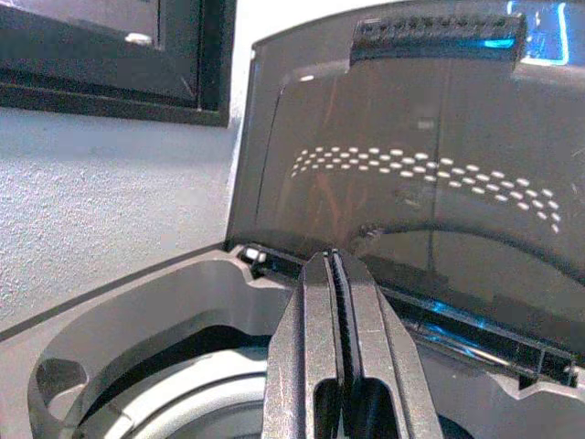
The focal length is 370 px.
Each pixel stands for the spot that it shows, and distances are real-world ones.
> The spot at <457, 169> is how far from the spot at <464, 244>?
2.7 inches
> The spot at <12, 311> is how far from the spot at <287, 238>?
13.0 inches
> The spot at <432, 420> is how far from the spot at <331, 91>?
14.3 inches
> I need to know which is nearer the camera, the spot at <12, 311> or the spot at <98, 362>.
The spot at <98, 362>
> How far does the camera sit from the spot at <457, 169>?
13.0 inches
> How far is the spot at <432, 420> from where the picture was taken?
2.5 inches
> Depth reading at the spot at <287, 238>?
17.4 inches
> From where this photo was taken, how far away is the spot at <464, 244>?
13.3 inches
